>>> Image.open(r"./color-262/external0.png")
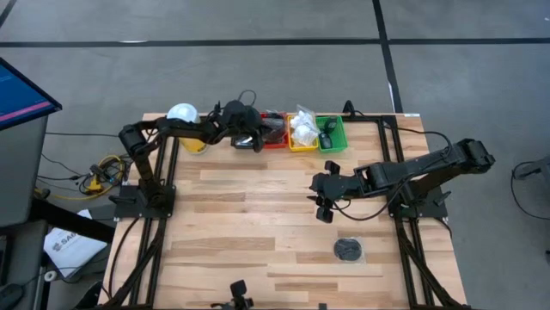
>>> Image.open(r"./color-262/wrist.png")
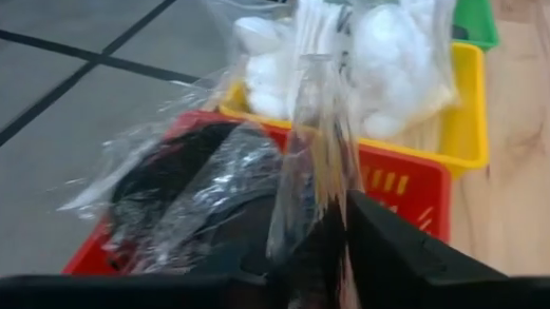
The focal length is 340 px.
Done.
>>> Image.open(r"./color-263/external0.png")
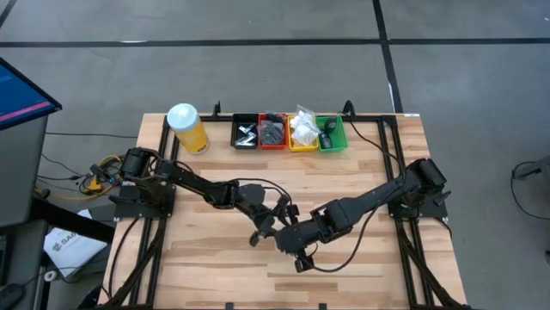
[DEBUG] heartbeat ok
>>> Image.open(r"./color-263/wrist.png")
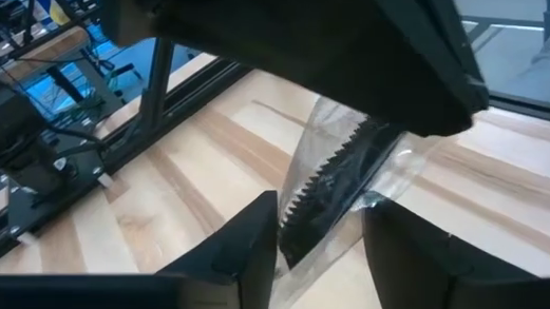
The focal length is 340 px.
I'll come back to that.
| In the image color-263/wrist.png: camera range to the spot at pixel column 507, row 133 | 26 centimeters |
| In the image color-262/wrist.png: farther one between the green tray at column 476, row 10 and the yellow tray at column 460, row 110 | The green tray |
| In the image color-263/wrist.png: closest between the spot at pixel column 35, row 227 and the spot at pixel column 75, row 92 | The spot at pixel column 35, row 227 |
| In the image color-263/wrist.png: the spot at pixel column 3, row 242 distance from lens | 42 centimeters |
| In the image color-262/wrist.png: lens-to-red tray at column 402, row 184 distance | 18 centimeters |
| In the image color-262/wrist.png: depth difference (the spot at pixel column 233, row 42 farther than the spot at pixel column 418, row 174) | 4 centimeters |
